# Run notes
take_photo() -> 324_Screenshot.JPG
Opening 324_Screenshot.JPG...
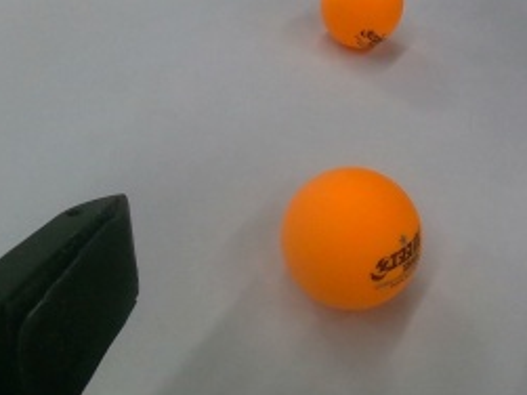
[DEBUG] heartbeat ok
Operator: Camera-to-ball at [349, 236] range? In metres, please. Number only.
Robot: 0.112
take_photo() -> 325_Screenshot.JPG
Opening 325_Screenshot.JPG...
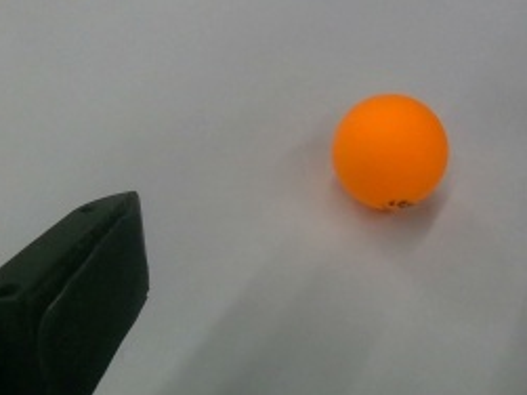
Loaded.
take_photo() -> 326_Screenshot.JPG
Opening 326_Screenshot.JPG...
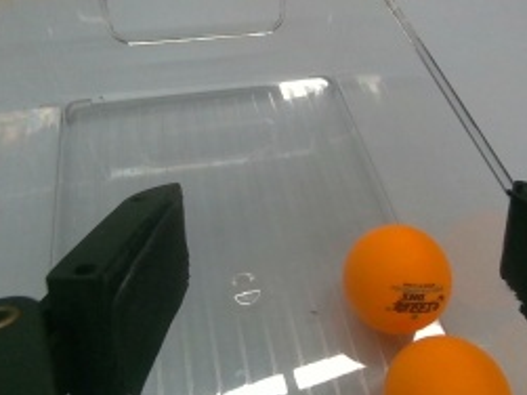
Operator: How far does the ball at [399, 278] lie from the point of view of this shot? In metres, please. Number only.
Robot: 0.156
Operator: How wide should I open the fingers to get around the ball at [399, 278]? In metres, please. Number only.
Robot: 0.038
